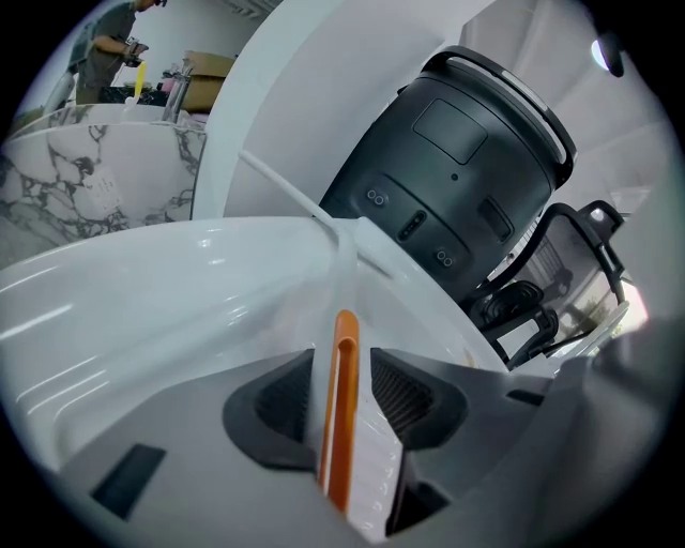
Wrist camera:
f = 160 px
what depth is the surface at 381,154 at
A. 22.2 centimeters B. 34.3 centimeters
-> B
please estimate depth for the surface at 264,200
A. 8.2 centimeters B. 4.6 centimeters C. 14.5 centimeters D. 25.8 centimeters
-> D
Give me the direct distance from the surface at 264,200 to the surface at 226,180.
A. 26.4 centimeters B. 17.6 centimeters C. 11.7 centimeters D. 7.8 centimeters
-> D
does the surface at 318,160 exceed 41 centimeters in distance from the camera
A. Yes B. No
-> B
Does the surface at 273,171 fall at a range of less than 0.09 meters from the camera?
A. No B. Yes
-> A
